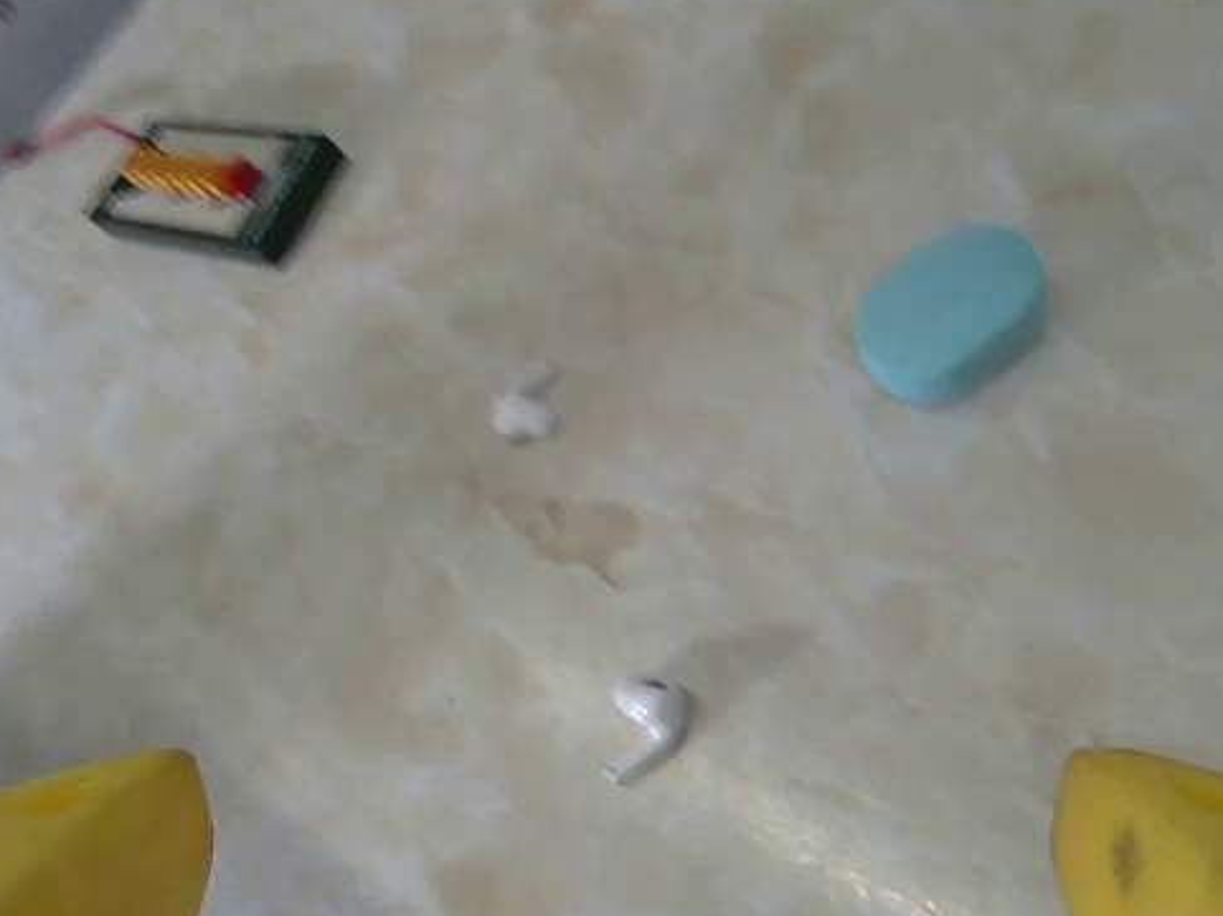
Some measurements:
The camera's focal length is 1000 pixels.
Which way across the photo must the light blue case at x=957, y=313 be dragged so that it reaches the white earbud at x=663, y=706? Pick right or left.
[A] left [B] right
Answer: A
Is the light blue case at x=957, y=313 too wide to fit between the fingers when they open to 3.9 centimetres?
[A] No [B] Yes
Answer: B
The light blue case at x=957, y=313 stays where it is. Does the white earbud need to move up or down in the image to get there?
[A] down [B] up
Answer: B
